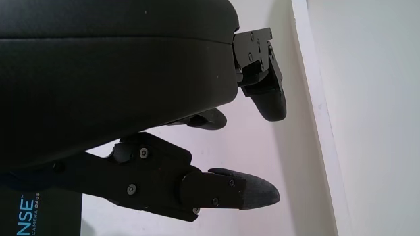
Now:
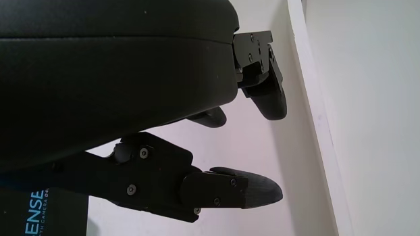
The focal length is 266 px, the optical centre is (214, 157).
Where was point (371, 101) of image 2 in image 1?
[373, 89]
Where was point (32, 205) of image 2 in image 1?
[22, 218]
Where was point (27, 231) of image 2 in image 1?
out of view
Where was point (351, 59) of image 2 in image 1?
[354, 44]
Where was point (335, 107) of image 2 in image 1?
[336, 95]
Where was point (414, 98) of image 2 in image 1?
[418, 85]
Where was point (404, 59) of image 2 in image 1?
[409, 45]
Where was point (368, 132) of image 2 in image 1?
[369, 121]
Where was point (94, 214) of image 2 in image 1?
[90, 215]
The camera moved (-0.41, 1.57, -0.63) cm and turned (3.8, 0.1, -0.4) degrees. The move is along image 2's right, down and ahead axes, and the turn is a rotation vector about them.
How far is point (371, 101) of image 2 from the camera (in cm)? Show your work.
Same point in image 1: (373, 89)
Lens distortion: small
Corrected for the turn = (373, 89) rotated by (-3.8, -0.1, 0.4) degrees = (370, 109)
Disparity in y = 109 - 101 = 8 px, too small to triangulate
Depth by eye ≈ 53.1 cm
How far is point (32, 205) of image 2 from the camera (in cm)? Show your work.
Same point in image 1: (22, 218)
Lens distortion: small
Corrected for the turn = (22, 218) rotated by (-3.8, -0.1, 0.4) degrees = (17, 236)
Disparity in y = 236 - 205 = 31 px
Pixels from centre = 236 - 157 = 79 px
Depth = (focal length × move down - pixels from centre × move ahead) / disparity = (266 × 1.57 - 79 × (-0.63)) / 31 = (417.62 - (-49.77)) / 31 = 467.39 / 31 = 15.1 cm
